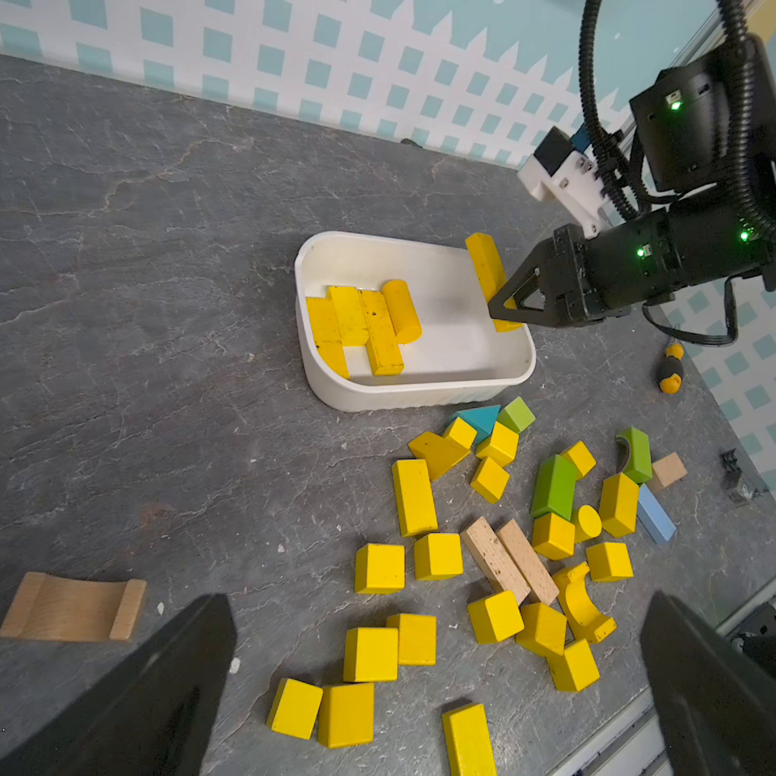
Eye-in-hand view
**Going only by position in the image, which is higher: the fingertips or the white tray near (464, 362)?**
The white tray near (464, 362).

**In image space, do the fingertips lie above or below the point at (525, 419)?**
Below.

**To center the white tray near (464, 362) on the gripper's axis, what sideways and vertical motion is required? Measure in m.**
right 0.037, down 0.123

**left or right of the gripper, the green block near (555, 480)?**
right

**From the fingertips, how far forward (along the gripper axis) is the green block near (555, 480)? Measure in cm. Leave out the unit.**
29.0

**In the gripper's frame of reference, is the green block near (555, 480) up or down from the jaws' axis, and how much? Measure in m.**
down 0.201

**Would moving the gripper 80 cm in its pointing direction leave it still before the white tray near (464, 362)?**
No.

